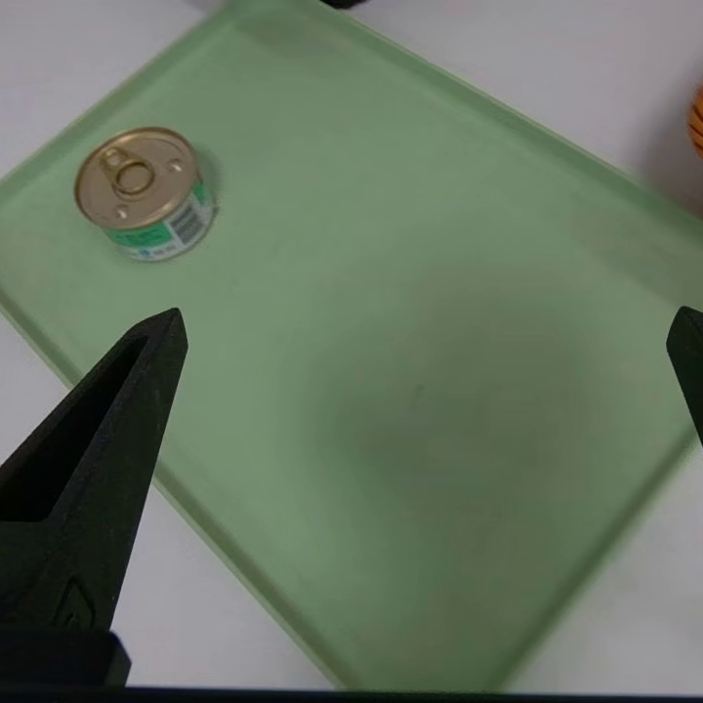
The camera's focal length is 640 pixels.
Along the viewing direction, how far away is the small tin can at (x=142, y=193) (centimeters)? around 33.0 cm
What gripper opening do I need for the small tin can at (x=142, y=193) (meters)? around 0.061 m
